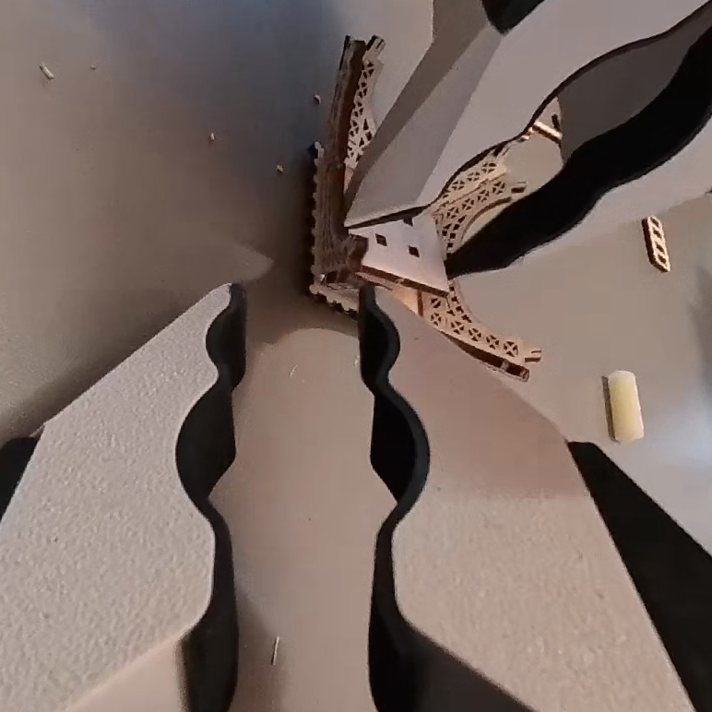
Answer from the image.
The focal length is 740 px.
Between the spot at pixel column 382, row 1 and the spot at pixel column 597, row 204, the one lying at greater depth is the spot at pixel column 382, row 1.
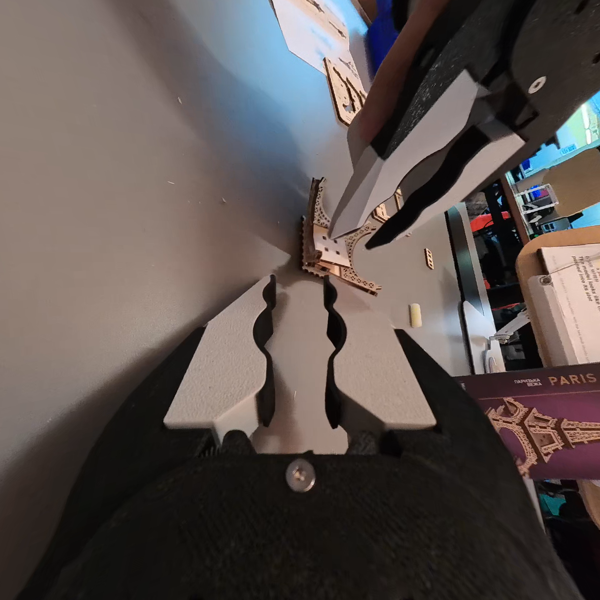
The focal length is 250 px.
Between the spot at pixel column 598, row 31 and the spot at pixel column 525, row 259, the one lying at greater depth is the spot at pixel column 525, row 259.
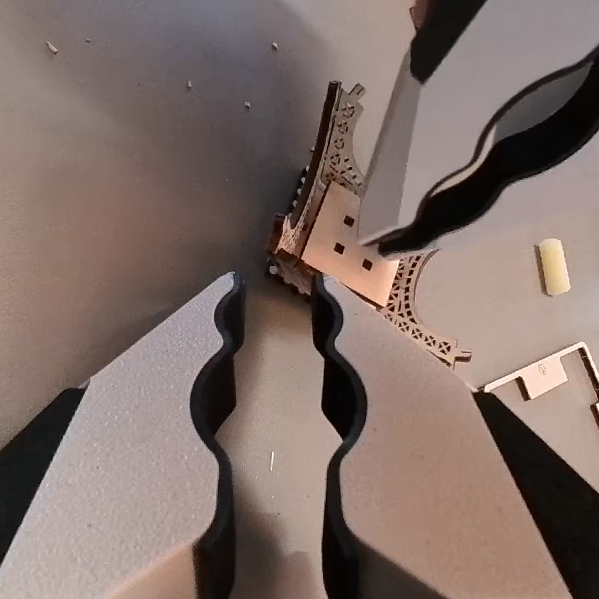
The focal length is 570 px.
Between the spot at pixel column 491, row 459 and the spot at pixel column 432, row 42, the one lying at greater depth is the spot at pixel column 432, row 42.
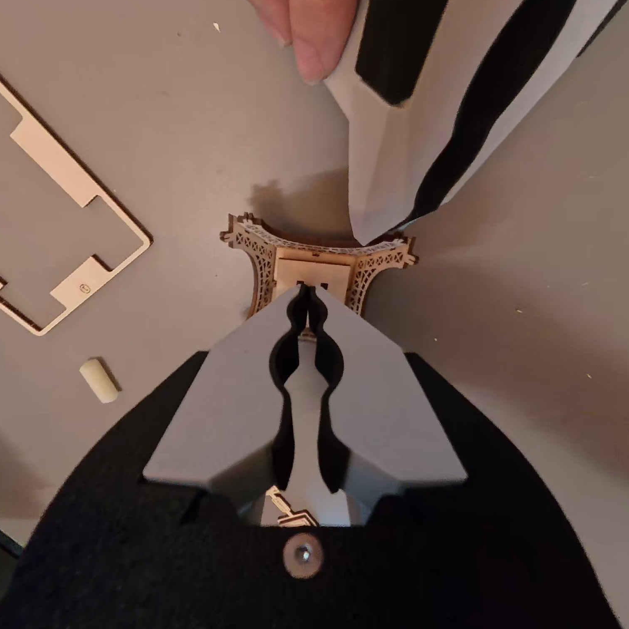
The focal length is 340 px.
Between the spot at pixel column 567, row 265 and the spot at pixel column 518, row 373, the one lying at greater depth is the spot at pixel column 518, row 373.
